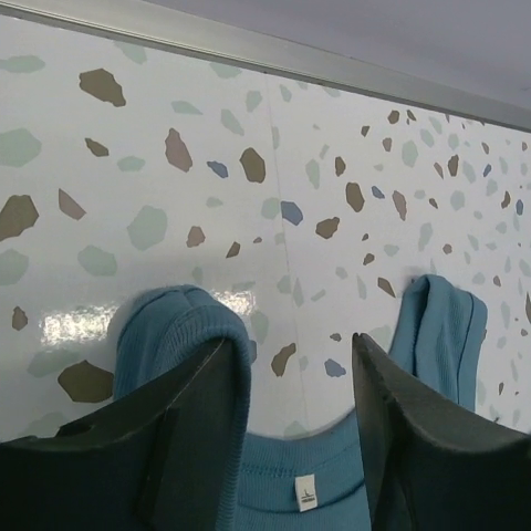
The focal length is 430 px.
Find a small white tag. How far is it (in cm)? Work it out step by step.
Location: (305, 492)
Edge pixels: (304, 476), (307, 509)
Size in pixels = √((307 - 304)² + (509 - 476)²) = 33 px
True size ≈ 1.7 cm
Depth = focal length × true size / size in pixels = 430 × 1.7 / 33 = 22.2 cm
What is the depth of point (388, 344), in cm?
27.4
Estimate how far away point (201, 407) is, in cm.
10.0
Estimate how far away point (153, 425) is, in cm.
7.3
